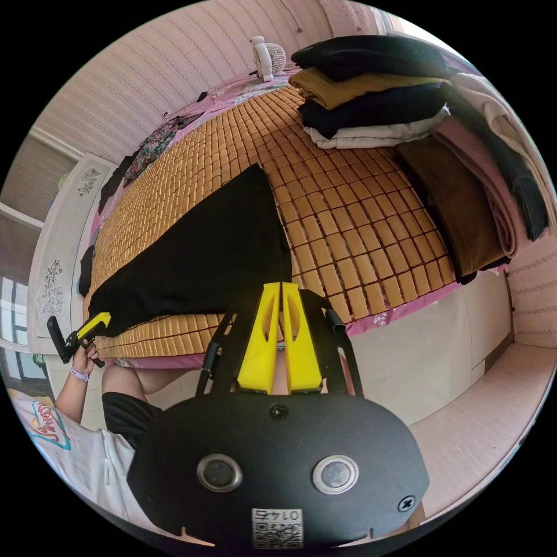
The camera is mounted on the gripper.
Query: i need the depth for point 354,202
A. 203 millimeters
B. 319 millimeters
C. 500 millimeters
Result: A
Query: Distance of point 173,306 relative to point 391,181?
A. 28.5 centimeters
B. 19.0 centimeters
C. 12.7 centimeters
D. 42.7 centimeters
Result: D
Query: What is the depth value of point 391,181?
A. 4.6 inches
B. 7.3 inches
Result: B
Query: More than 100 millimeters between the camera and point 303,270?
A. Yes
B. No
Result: A
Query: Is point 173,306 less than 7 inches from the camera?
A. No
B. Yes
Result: A
